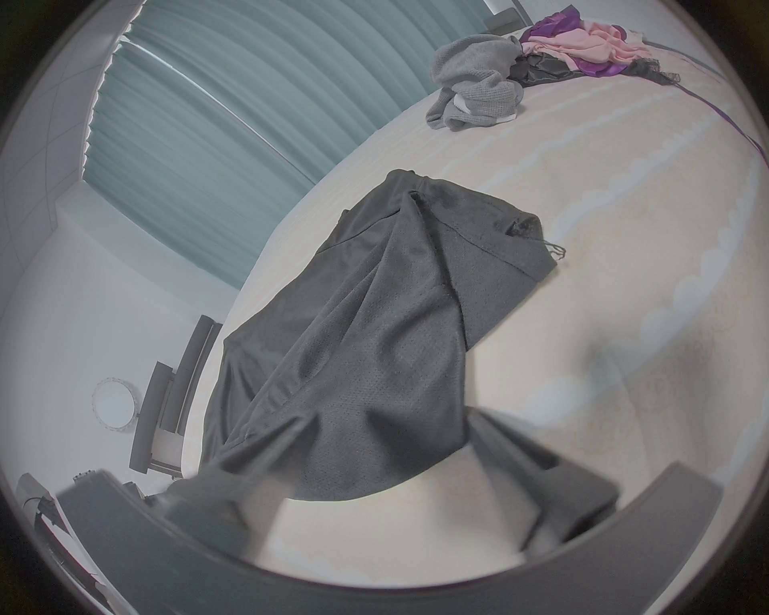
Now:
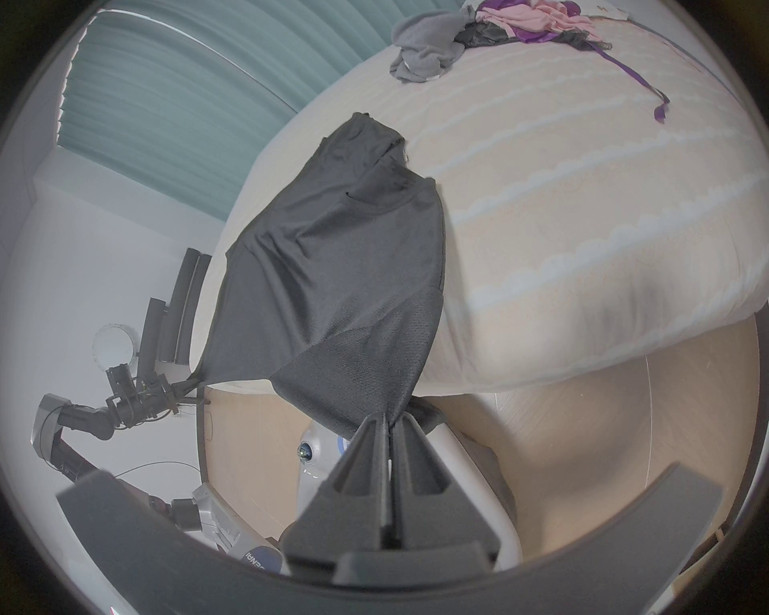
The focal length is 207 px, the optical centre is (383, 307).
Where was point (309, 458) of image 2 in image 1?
out of view
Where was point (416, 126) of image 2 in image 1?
[541, 190]
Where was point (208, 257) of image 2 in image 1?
[218, 329]
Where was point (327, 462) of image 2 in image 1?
out of view
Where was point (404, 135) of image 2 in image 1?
[523, 206]
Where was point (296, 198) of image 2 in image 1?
[300, 310]
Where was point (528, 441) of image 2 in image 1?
out of view
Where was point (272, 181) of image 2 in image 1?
[278, 264]
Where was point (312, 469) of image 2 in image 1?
out of view
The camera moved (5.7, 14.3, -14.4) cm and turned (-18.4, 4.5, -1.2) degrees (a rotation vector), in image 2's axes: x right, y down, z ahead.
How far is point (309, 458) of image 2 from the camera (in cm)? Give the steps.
Match in image 1: out of view, so can't triangulate
Depth: about 38.8 cm
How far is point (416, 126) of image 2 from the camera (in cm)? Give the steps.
Match in image 1: (541, 190)
Lens distortion: too large to triangulate
Depth: about 23.0 cm
